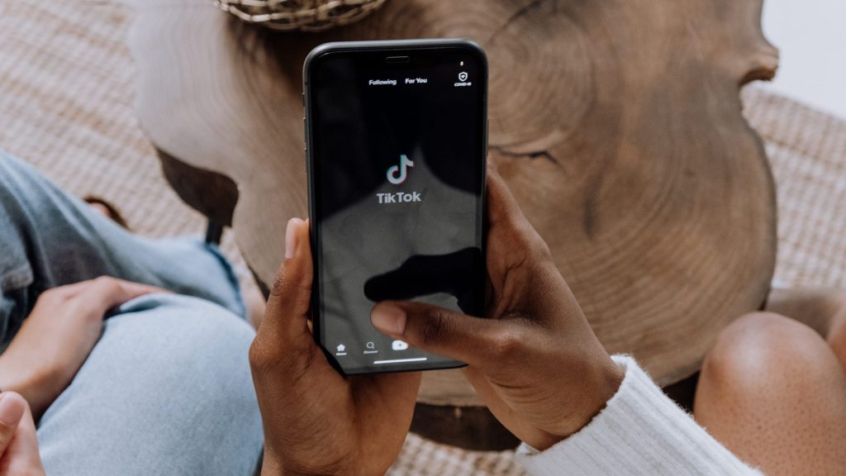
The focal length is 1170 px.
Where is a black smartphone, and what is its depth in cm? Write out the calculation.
Position in the image: (394, 190)
Endpoints: (382, 370), (404, 42)
Apparent span = sqrt((404 - 382)**2 + (370 - 42)**2) = 329 px
Actual span ~ 14.1 cm
Depth = focal length * actual span / apparent span = 1170 * 14.1 / 329 = 50.1 cm
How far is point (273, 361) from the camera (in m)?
0.500
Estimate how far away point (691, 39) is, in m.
0.696
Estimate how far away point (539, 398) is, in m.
0.509
